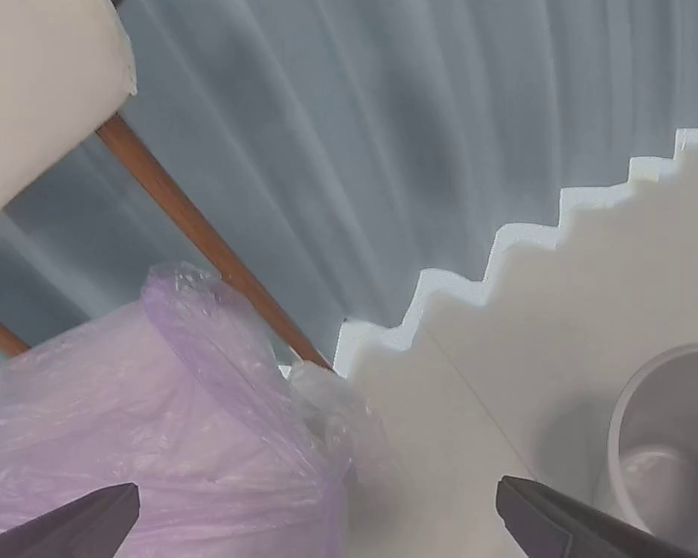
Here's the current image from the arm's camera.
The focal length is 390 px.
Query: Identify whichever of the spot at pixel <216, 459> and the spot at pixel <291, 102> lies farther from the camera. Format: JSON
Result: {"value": "spot at pixel <291, 102>"}
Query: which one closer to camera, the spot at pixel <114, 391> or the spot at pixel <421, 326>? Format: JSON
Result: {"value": "spot at pixel <114, 391>"}
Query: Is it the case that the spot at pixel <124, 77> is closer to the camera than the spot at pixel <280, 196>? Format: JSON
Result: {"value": true}
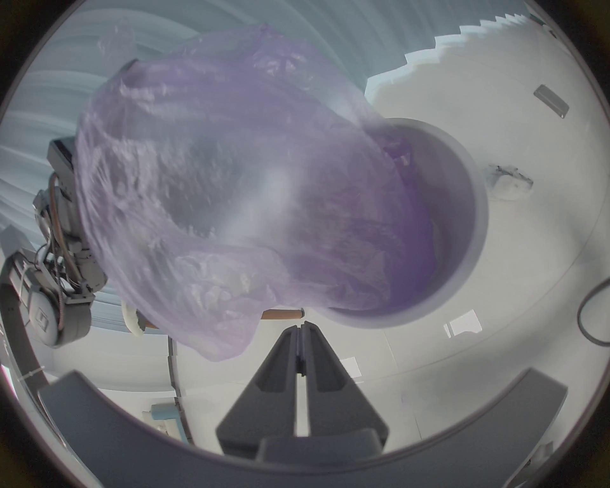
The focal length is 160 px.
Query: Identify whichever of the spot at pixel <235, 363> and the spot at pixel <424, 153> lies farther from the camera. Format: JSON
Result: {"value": "spot at pixel <235, 363>"}
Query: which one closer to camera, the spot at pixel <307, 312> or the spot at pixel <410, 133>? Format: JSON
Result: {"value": "spot at pixel <410, 133>"}
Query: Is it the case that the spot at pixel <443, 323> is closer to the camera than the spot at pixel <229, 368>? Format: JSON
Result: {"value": true}
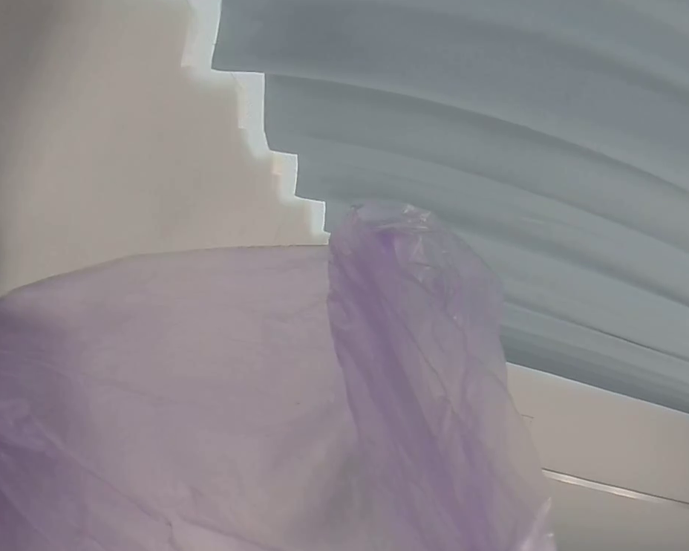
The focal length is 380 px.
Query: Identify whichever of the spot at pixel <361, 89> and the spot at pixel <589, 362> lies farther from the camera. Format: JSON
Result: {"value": "spot at pixel <589, 362>"}
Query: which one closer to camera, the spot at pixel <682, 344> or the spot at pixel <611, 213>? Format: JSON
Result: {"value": "spot at pixel <611, 213>"}
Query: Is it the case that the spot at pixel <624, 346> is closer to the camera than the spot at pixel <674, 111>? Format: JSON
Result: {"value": false}
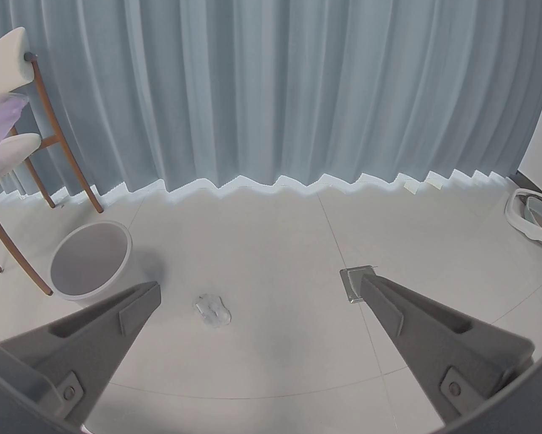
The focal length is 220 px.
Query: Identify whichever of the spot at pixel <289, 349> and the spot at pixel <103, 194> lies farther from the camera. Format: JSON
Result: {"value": "spot at pixel <103, 194>"}
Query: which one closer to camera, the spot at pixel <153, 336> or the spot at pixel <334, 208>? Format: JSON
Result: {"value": "spot at pixel <153, 336>"}
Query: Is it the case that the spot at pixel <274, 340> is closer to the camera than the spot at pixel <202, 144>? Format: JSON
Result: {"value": true}
